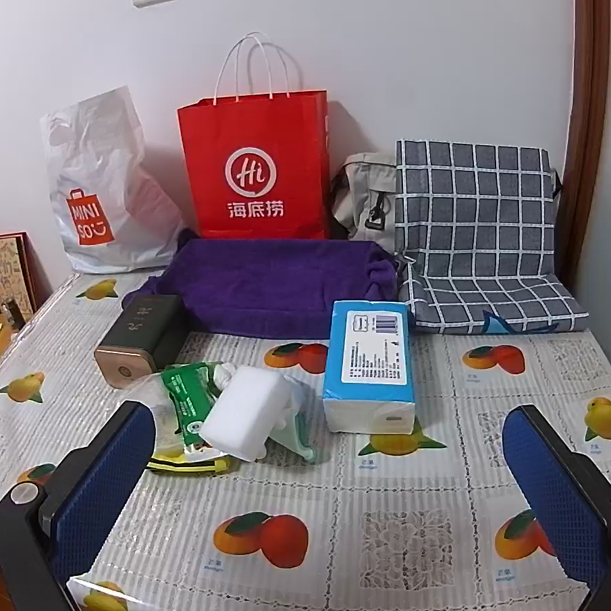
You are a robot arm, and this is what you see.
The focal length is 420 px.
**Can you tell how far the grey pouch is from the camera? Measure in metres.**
0.666 m.

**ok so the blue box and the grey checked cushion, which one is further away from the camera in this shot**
The grey checked cushion.

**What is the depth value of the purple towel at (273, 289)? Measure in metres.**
0.630 m.

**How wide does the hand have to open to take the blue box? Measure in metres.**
0.084 m.

